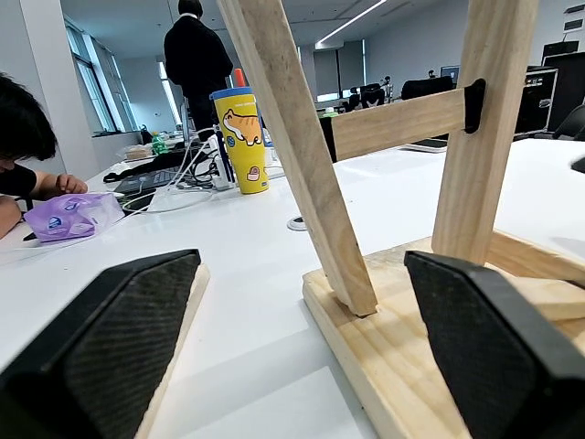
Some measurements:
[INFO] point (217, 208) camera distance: 55.7 centimeters.
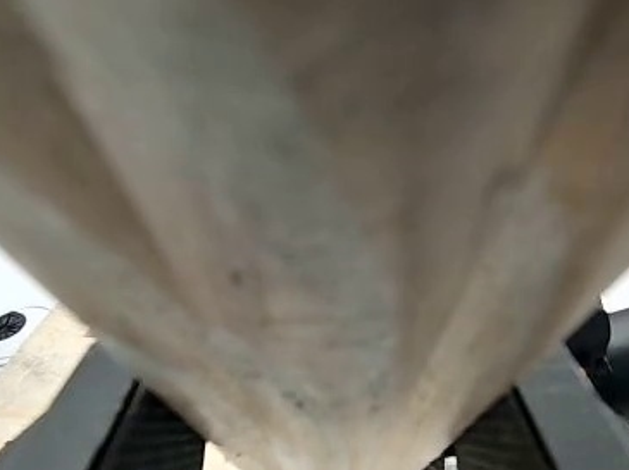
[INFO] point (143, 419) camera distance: 6.5 centimeters.
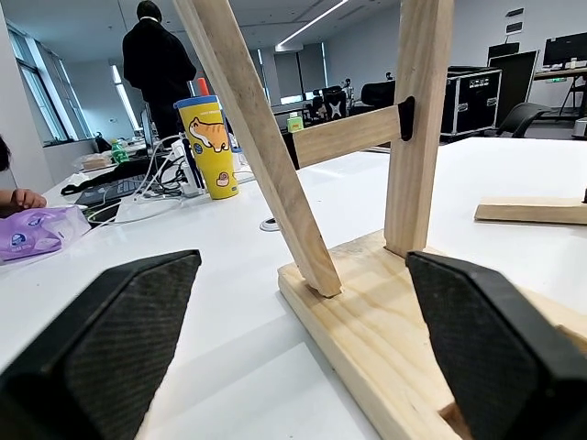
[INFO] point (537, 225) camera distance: 29.6 centimeters.
